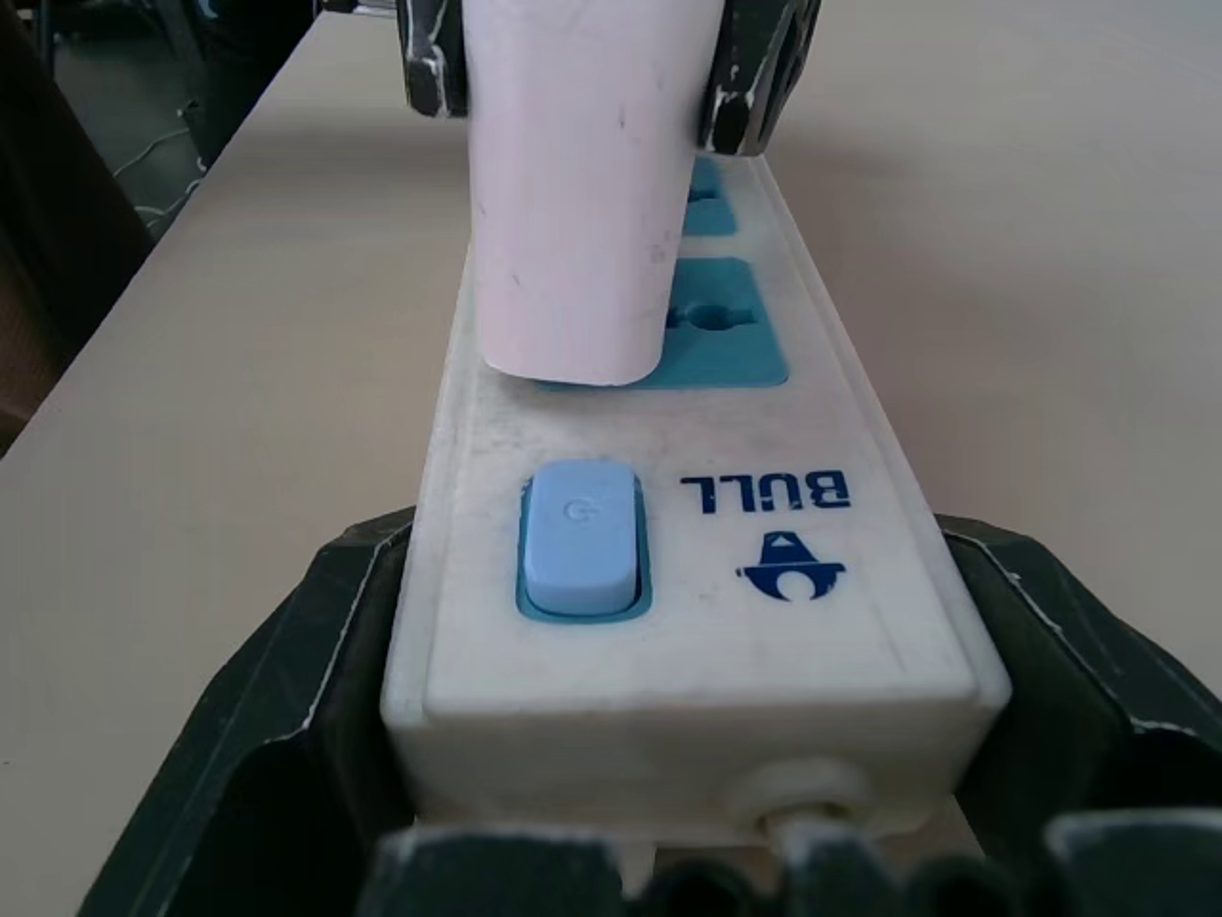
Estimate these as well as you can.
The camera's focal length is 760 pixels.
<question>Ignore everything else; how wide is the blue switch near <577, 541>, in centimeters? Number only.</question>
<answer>1.2</answer>
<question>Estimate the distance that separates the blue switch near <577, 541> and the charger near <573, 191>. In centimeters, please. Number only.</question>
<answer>3.7</answer>
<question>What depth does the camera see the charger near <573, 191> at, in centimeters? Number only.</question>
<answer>8.1</answer>
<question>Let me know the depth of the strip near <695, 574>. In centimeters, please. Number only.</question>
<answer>7.4</answer>
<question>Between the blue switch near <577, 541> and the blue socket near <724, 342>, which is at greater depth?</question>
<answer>blue socket</answer>
